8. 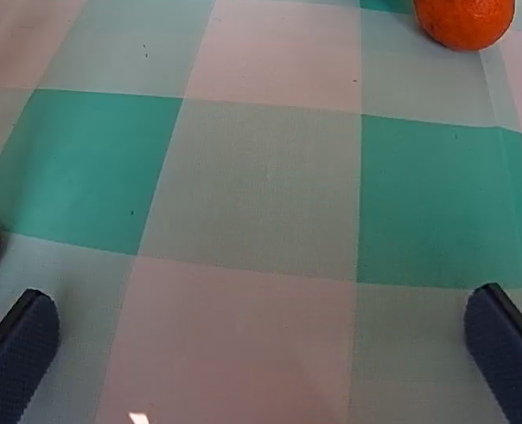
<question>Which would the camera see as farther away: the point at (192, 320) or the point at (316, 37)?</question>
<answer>The point at (316, 37)</answer>
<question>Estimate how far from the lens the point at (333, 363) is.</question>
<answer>112 mm</answer>
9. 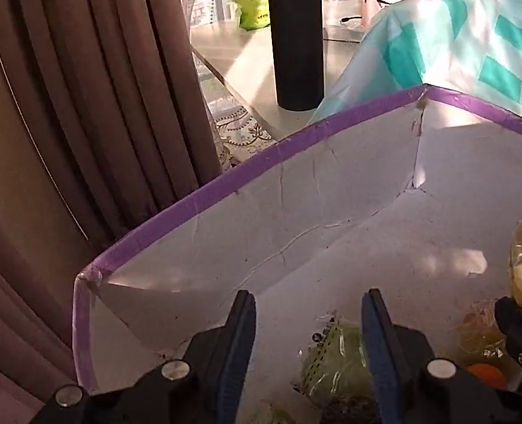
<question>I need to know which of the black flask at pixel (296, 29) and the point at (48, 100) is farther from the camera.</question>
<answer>The point at (48, 100)</answer>
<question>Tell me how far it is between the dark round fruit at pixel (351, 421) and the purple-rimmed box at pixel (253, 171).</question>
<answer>163 mm</answer>
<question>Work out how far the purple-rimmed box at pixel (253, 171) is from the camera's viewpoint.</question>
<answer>238 mm</answer>
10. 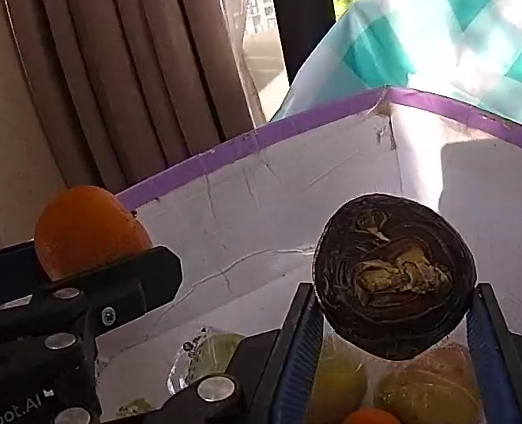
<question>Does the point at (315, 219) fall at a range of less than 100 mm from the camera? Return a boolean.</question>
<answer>False</answer>
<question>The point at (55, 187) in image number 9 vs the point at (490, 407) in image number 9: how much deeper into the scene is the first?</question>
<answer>647 mm</answer>
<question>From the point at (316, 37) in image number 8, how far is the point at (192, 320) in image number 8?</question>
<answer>110 mm</answer>
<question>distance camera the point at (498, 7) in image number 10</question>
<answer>378 mm</answer>
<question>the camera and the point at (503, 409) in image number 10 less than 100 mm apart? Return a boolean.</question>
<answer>True</answer>
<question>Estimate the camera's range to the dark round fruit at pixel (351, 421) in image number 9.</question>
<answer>171 mm</answer>
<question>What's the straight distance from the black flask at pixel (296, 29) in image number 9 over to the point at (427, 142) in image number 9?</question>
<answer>215 mm</answer>
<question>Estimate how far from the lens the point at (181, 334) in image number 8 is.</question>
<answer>116 mm</answer>
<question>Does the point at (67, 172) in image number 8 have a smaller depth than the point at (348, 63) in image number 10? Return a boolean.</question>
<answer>True</answer>
